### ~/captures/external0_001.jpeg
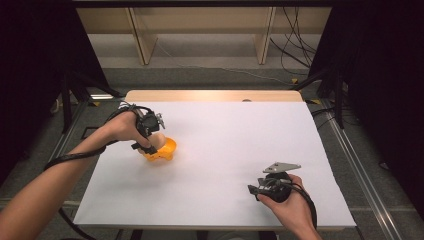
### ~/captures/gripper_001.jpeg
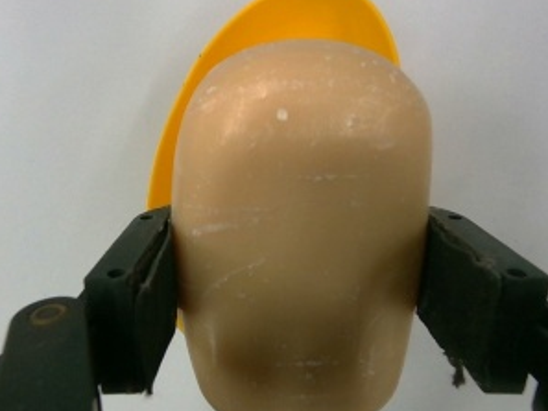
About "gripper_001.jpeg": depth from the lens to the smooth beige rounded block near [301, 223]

8 centimeters

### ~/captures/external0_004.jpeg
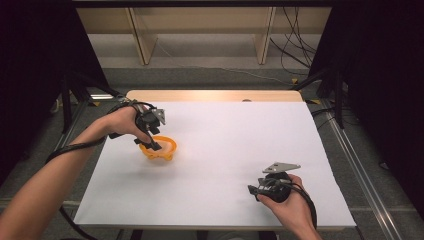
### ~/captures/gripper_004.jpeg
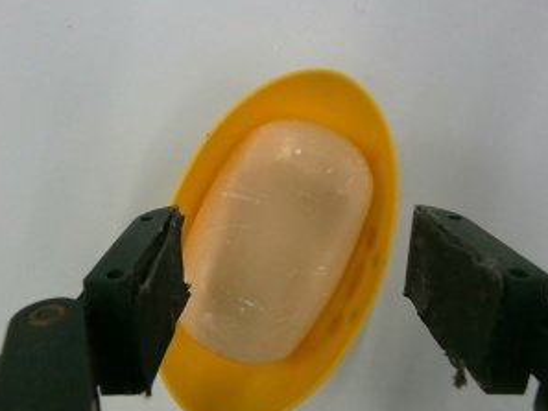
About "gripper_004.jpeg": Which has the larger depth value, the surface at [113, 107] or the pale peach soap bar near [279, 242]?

The surface at [113, 107]

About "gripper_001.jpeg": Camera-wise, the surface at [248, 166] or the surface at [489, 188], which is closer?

The surface at [248, 166]

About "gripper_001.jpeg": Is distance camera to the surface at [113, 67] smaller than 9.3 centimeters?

No

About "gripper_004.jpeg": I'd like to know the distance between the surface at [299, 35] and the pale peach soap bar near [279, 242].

11 centimeters

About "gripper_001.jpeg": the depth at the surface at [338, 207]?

8 centimeters

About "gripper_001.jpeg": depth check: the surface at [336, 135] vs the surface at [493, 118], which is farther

The surface at [493, 118]

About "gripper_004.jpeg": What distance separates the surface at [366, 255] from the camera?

15 centimeters

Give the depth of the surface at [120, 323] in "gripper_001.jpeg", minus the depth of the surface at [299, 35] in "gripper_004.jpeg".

-12 centimeters

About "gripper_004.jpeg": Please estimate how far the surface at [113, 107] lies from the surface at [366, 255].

14 centimeters

